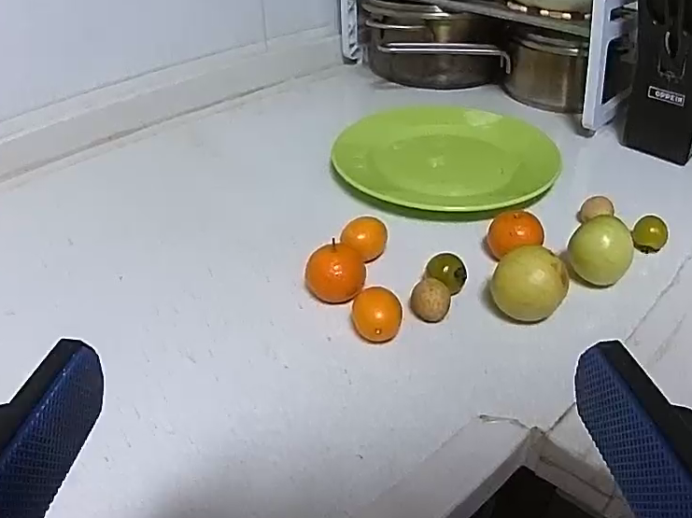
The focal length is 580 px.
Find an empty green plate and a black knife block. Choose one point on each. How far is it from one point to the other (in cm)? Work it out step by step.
Empty green plate: pixel (446, 160), depth ≈ 55.9 cm
Black knife block: pixel (671, 79), depth ≈ 52.2 cm
Gap in the image plane ≈ 25.6 cm
Depth gap = 55.9 − 52.2 = 3.7 cm
Distance = √(gap in the image plane² + depth gap²) = √(25.6² + 3.7²) = 25.9 cm
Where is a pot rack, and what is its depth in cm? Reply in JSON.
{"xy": [607, 27], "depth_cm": 53.9}
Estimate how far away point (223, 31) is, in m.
0.730
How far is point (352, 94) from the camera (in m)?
0.747
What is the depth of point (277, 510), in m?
0.247
